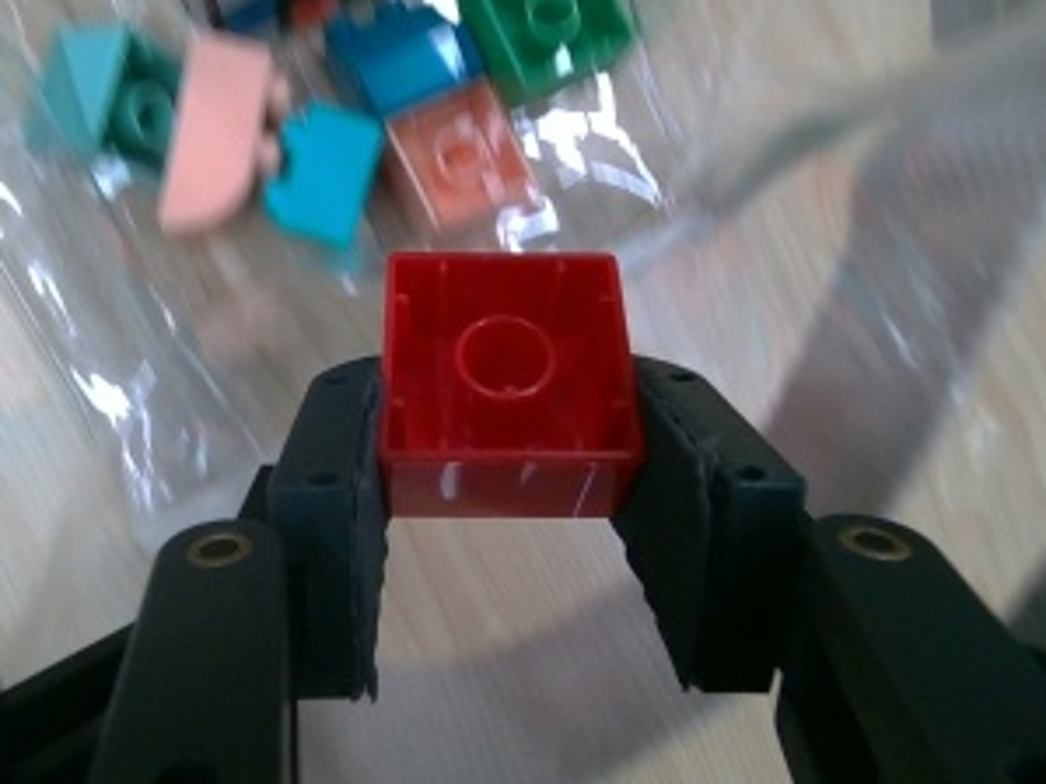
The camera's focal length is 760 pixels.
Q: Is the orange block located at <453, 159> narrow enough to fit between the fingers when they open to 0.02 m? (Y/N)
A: N
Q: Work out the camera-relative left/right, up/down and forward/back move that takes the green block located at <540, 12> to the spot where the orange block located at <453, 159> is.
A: 0.021 m left / 0.033 m down / 0.013 m forward
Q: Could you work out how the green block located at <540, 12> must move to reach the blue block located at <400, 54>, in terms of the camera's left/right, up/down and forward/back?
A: 0.035 m left / 0.008 m down / 0.005 m forward
